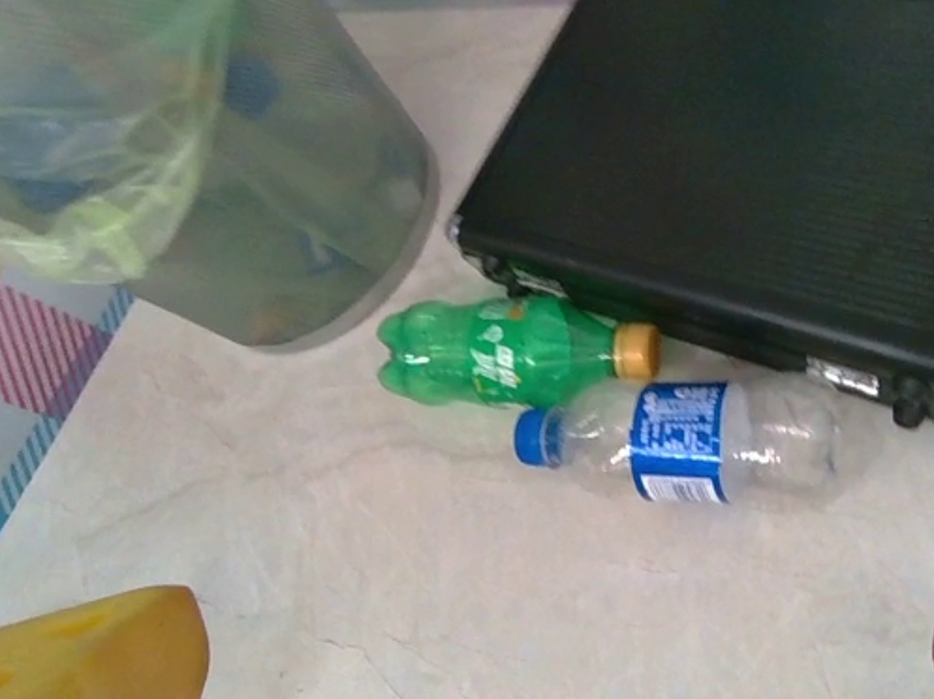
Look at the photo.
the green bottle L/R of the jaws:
left
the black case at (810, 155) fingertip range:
12.2 inches
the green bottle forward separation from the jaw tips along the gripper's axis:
10.7 inches
